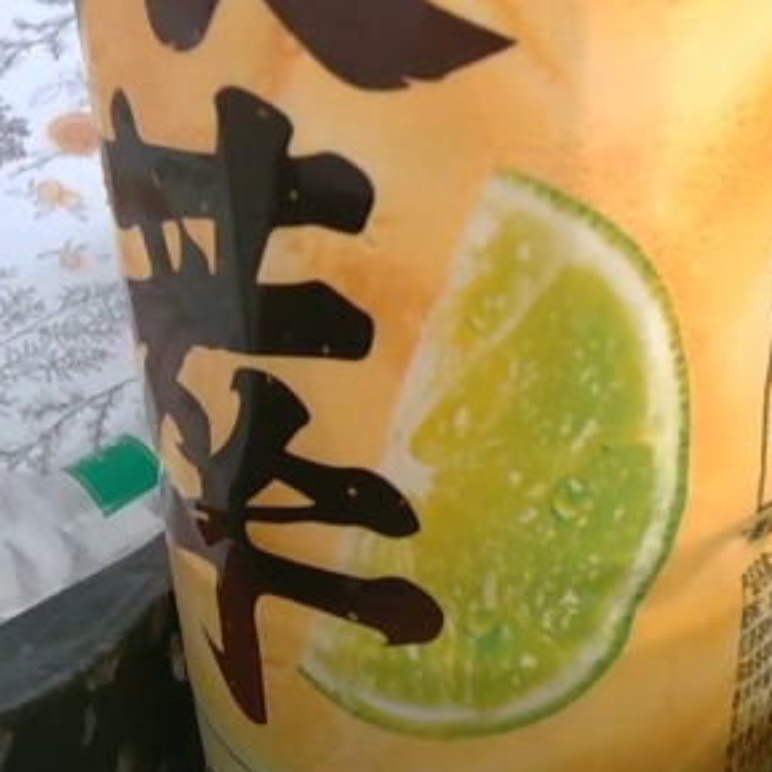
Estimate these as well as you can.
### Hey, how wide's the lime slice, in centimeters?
About 1.9 cm.

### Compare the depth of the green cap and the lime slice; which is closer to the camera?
The lime slice.

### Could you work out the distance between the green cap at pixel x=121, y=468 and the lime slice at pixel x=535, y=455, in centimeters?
About 33.4 cm.

